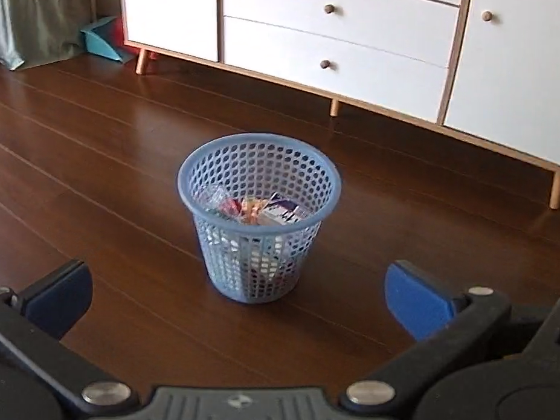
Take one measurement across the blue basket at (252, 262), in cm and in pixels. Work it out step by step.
Actual span ≈ 27.1 cm
Edges: (241, 134), (295, 284)
Span in the image = √((295 - 241)² + (284 - 134)²) = 159 px
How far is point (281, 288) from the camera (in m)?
0.744
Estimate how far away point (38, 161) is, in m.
1.106
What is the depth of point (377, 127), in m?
1.284
